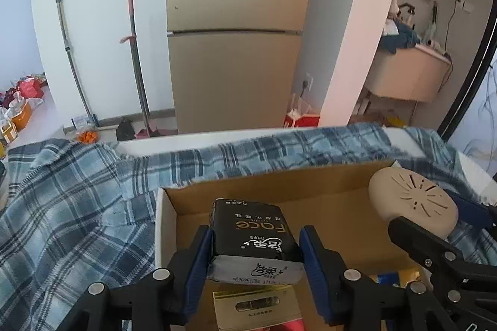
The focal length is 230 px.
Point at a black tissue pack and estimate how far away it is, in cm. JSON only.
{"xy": [255, 248], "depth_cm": 10.4}
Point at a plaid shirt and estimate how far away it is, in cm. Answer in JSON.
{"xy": [77, 221], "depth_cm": 15.9}
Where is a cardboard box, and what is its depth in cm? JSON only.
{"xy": [326, 198], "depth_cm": 22.7}
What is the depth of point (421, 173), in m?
0.253
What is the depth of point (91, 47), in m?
0.940
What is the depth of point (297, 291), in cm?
16.1
